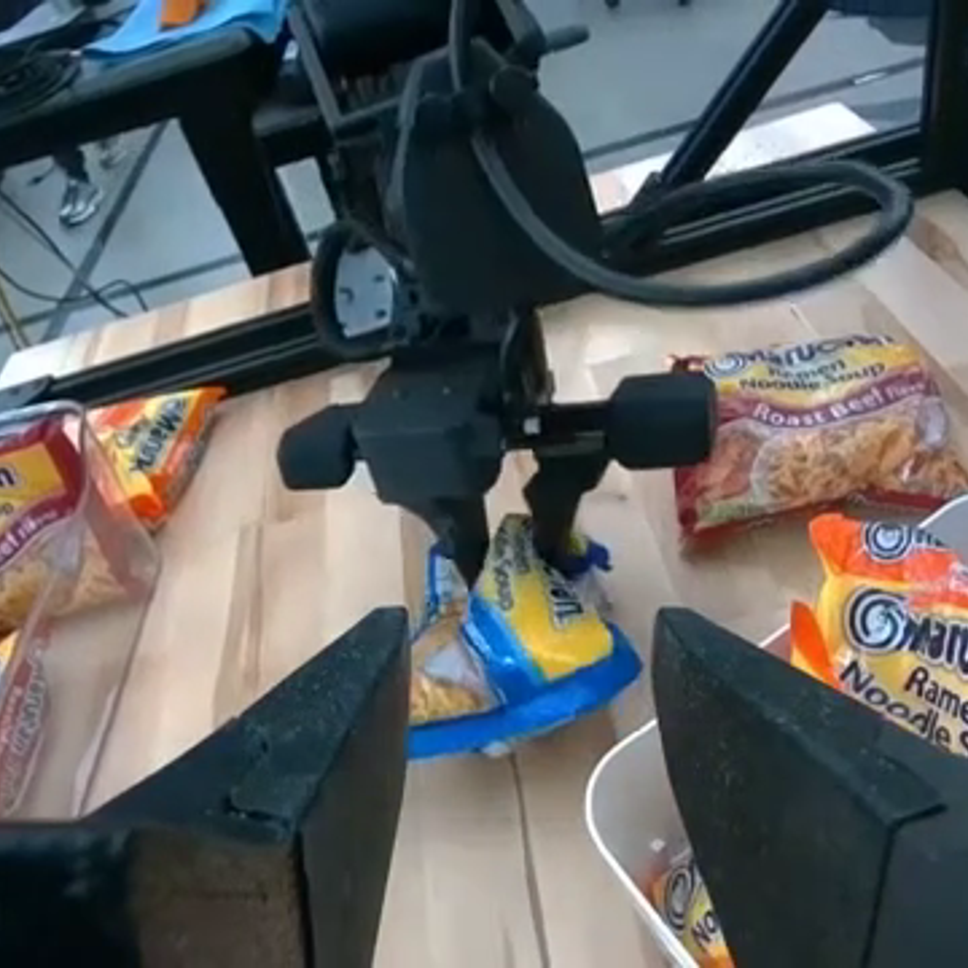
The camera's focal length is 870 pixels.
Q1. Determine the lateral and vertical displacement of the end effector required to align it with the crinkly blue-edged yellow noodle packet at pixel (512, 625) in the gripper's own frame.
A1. right: 1.1 centimeters, then down: 10.1 centimeters

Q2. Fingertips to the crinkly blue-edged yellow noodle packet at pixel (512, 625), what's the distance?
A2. 21.5 centimeters

